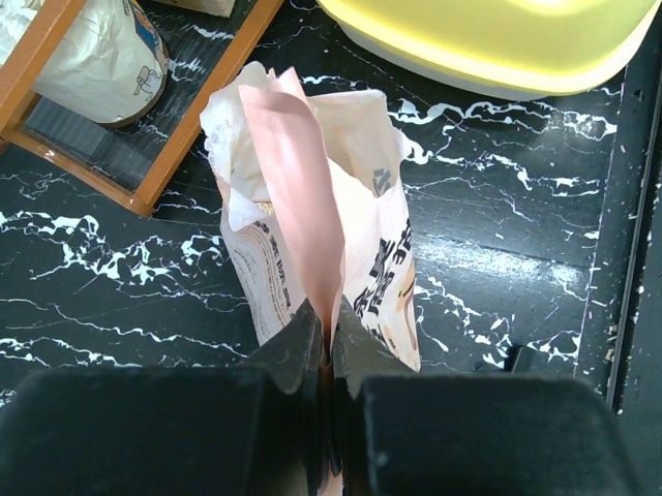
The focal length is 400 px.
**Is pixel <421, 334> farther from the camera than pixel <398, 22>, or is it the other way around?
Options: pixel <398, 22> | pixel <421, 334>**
pixel <421, 334>

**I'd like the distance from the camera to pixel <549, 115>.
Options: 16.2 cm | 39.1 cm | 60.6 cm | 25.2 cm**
39.1 cm

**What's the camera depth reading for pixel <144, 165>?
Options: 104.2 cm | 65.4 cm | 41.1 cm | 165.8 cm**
41.1 cm

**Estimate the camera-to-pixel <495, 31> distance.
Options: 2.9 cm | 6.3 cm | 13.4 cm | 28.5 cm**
28.5 cm

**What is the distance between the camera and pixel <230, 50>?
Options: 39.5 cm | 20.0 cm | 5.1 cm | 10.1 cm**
39.5 cm

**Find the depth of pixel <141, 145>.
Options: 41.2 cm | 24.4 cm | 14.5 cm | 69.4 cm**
41.2 cm

